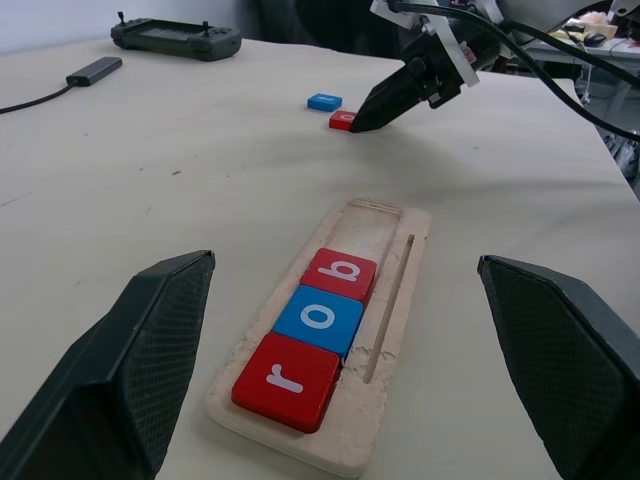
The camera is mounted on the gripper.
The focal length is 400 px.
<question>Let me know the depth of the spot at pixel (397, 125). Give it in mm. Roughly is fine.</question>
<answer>Approx. 398 mm</answer>
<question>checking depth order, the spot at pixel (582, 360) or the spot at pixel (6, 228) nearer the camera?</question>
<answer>The spot at pixel (582, 360)</answer>
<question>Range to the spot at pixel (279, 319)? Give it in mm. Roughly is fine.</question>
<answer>Approx. 166 mm</answer>
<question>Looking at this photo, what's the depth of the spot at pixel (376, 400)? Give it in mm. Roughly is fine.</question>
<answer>Approx. 141 mm</answer>
